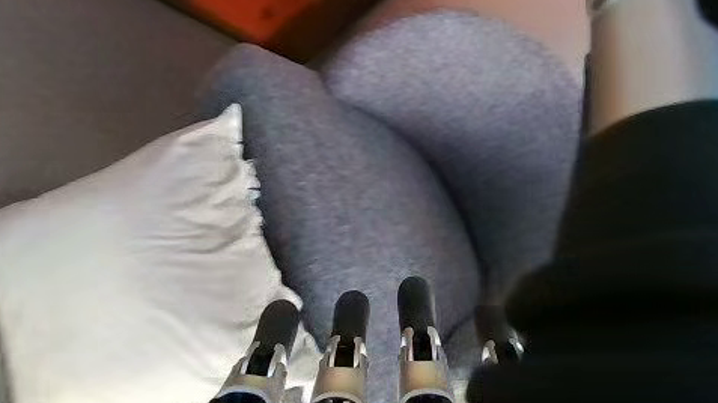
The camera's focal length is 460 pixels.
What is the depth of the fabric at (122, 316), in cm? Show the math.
Real size ≈ 34.8 cm
Opposite edges: (6, 368), (269, 251)
Size in pixels = √((269 - 6)² + (368 - 251)²) = 288 px
Depth = focal length · real size / size in pixels = 460 · 34.8 / 288 = 55.6 cm
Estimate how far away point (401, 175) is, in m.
0.921
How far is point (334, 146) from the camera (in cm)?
76.6
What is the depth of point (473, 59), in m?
0.975
